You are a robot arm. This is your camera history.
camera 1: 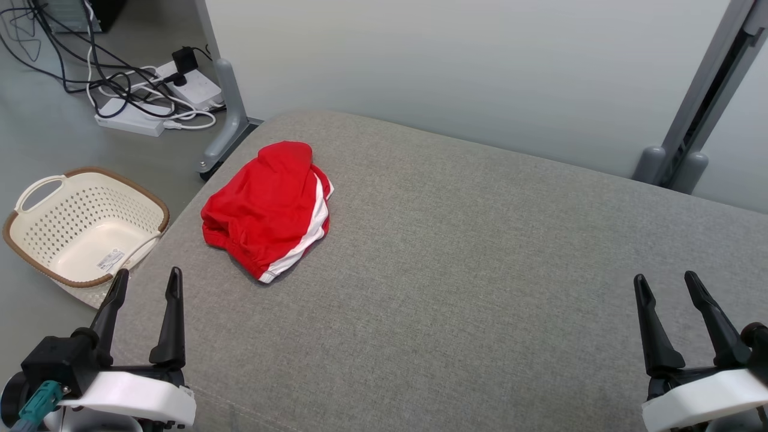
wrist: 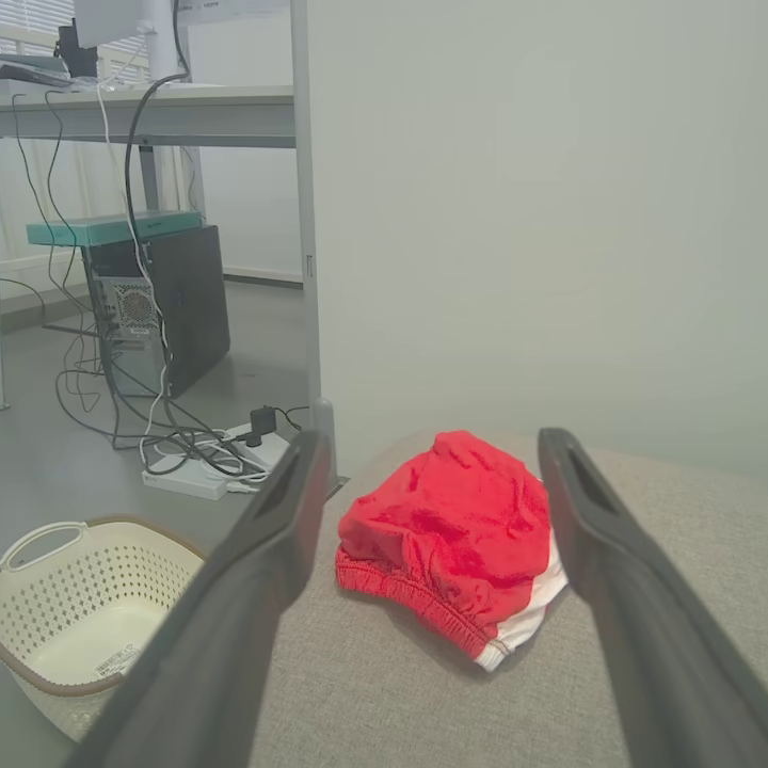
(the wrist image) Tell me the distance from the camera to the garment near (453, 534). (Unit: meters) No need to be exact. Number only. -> 0.36
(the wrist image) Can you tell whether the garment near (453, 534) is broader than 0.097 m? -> yes
